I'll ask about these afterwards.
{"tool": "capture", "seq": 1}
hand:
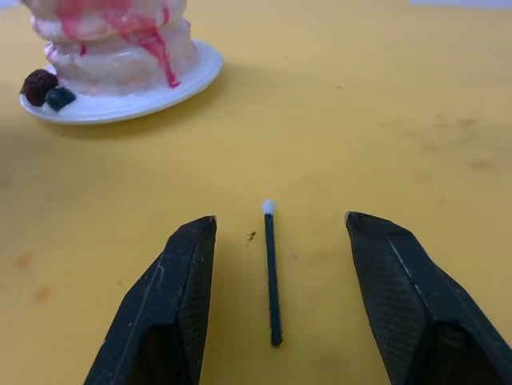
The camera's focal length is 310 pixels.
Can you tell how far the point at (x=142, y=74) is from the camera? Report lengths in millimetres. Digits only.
166
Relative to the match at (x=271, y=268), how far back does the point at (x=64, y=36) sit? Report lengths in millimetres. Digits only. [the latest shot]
47
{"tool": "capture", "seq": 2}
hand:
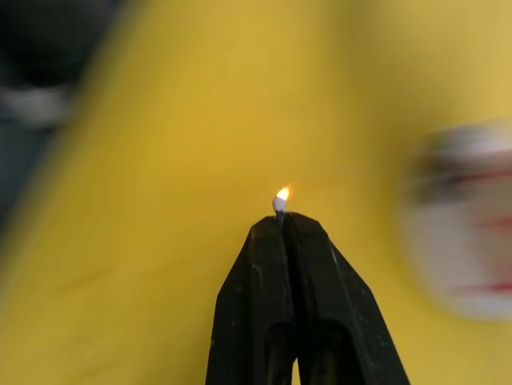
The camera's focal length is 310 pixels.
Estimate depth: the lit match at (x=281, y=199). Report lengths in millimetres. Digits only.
114
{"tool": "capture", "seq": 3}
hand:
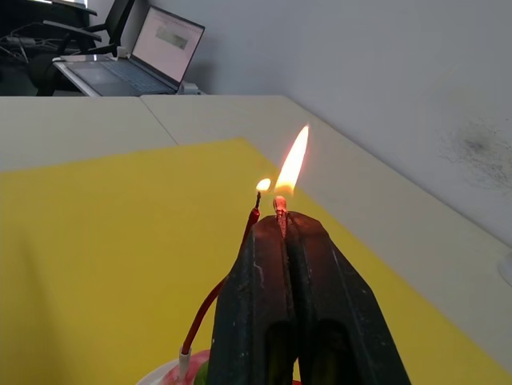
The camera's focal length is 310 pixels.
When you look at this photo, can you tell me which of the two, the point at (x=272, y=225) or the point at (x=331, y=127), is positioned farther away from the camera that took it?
point at (x=331, y=127)
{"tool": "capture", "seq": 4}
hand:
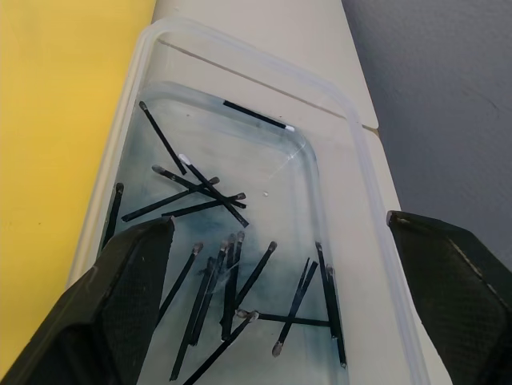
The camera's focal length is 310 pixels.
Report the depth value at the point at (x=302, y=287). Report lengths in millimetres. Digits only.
201
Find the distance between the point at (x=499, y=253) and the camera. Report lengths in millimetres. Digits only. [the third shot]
544
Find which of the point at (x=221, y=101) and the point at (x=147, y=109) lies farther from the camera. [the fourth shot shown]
point at (x=221, y=101)
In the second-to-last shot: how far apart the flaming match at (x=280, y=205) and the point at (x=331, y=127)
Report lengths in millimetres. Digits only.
751
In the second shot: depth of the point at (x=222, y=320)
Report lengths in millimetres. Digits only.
62
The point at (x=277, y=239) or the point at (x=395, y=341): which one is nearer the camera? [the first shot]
point at (x=395, y=341)
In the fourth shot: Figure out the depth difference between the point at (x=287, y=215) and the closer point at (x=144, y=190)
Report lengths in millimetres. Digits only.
50
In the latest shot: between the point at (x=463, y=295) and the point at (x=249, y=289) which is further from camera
point at (x=249, y=289)
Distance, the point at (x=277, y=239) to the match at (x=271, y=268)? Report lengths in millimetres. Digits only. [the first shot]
12
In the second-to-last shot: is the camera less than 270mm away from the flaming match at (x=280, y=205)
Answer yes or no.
Yes
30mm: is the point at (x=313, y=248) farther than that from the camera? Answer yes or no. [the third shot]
Yes
